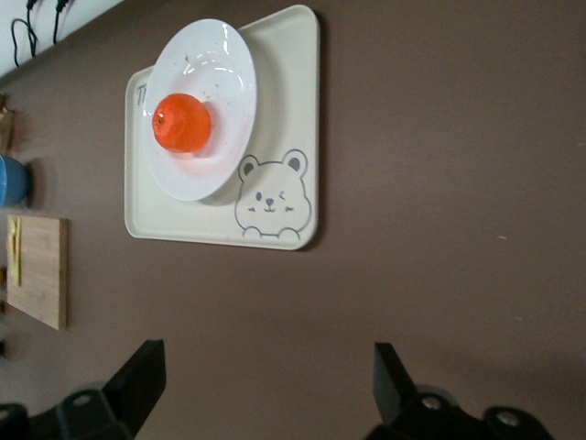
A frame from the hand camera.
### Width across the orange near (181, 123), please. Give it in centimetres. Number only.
6.9

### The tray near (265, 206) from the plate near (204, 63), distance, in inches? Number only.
8.8

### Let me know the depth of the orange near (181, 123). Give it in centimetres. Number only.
42.5

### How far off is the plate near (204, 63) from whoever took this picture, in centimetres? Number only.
47.7

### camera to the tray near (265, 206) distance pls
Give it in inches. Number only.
16.5

